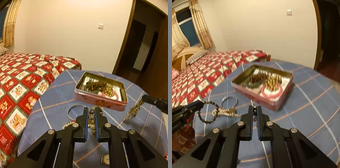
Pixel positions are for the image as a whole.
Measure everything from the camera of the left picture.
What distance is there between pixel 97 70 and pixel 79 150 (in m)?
1.519

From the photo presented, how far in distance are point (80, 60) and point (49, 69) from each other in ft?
3.855

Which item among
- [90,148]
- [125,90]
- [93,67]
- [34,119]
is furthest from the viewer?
[93,67]

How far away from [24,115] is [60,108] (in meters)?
0.135

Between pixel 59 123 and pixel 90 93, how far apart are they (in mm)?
137

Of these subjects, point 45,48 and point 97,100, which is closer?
point 97,100

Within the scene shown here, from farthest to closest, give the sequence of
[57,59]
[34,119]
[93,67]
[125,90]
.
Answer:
[93,67]
[57,59]
[125,90]
[34,119]

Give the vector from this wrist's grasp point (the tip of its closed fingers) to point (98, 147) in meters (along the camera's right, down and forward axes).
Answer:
(0.024, 0.119, 0.025)

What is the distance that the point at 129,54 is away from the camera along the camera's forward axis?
252.7 centimetres

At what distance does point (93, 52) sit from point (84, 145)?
1452 millimetres

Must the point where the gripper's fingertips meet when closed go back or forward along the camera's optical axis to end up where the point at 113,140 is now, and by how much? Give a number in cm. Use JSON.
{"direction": "back", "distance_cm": 7.9}

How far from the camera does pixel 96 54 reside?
140.0 cm

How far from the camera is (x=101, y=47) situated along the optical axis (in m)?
1.301

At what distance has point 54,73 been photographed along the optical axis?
40.9 cm

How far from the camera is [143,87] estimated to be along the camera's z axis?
1.428 metres

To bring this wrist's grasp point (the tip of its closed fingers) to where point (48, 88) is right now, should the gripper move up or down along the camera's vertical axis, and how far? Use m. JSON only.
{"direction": "up", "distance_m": 0.027}

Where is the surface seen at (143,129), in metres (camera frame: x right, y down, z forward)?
(0.214, 0.165, 0.193)

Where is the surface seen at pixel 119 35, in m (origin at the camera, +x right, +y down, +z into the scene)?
(0.586, -0.860, 1.102)

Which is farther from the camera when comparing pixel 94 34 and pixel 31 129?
pixel 94 34

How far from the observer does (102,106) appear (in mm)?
276

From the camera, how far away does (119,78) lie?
478 millimetres

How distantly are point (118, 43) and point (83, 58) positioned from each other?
0.738m

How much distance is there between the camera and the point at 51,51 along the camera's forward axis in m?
1.566

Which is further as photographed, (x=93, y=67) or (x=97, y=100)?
(x=93, y=67)

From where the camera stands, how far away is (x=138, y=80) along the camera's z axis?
215.3 cm

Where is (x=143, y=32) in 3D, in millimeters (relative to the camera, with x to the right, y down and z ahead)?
(2167, -2024, 1865)

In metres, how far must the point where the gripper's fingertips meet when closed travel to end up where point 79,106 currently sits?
0.144
